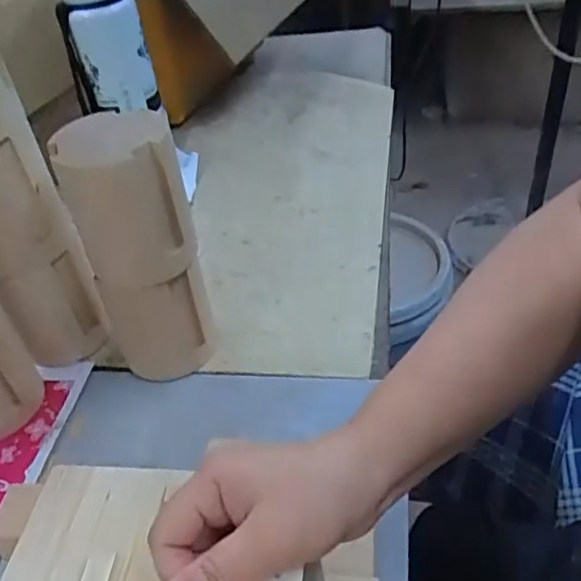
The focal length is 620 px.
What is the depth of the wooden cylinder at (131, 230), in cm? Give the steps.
Endpoints: (100, 112), (180, 378)
Real span ≈ 20.5 cm
Apparent span = sqrt((180 - 100)^2 + (378 - 112)^2) = 278 px
Depth = focal length * real span / apparent span = 620 * 20.5 / 278 = 45.7 cm
